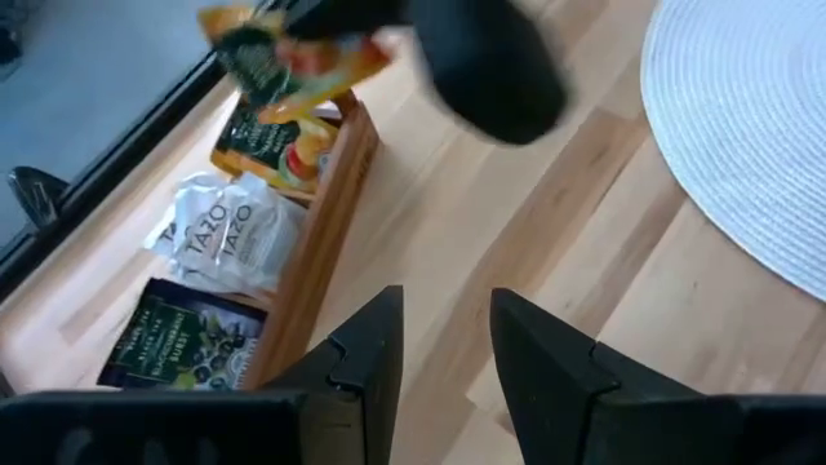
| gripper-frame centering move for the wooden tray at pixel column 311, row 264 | 81 millimeters left / 59 millimeters down. |
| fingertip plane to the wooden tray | 163 millimeters. |
